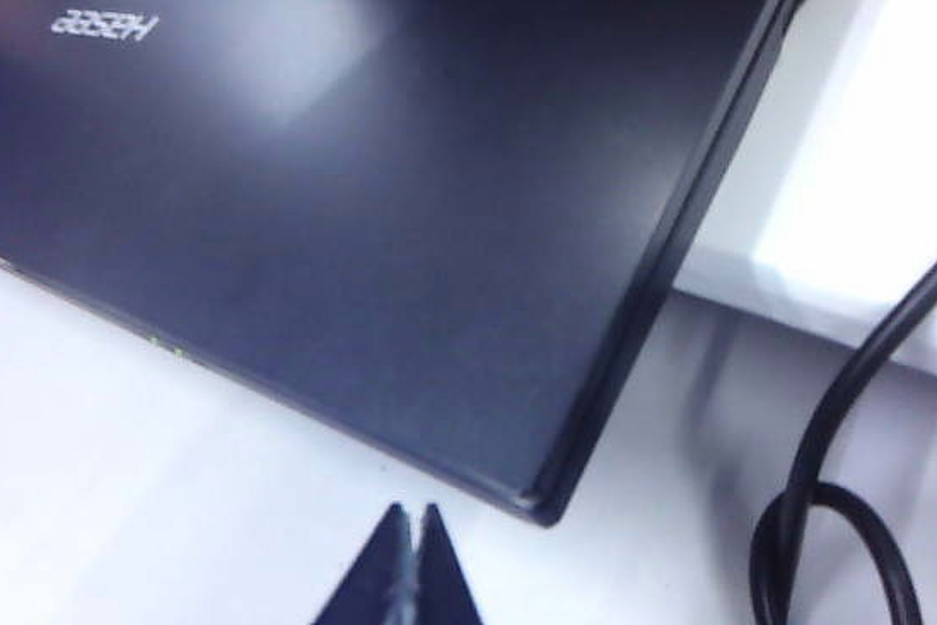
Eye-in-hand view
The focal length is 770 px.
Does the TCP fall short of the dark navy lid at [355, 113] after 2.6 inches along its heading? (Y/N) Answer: Y
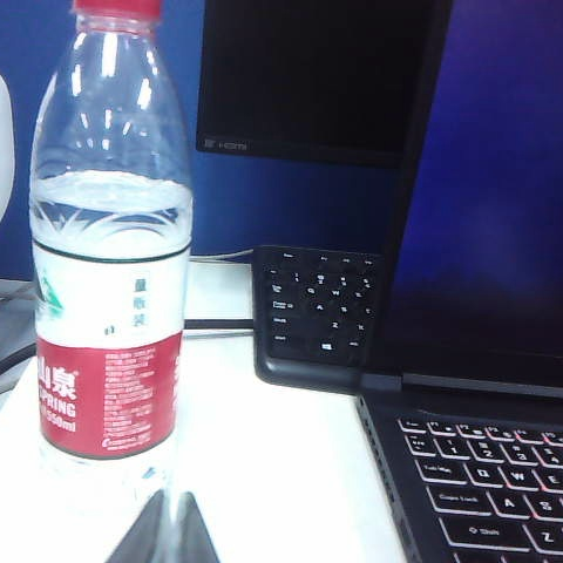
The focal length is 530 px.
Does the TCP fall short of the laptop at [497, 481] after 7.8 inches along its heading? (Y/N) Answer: N
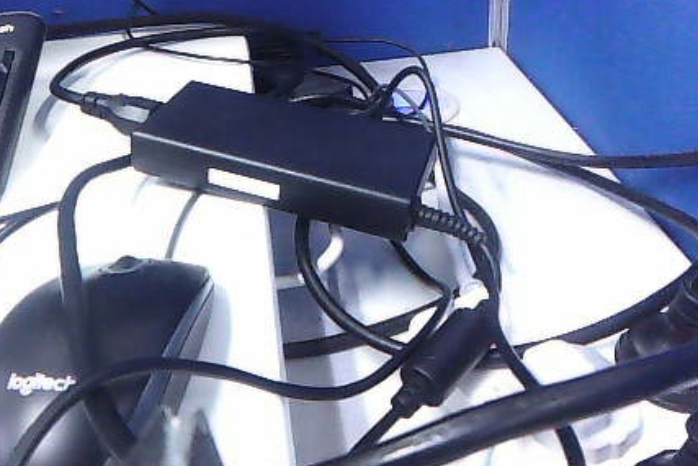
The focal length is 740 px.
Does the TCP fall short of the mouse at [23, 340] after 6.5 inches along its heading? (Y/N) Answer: N
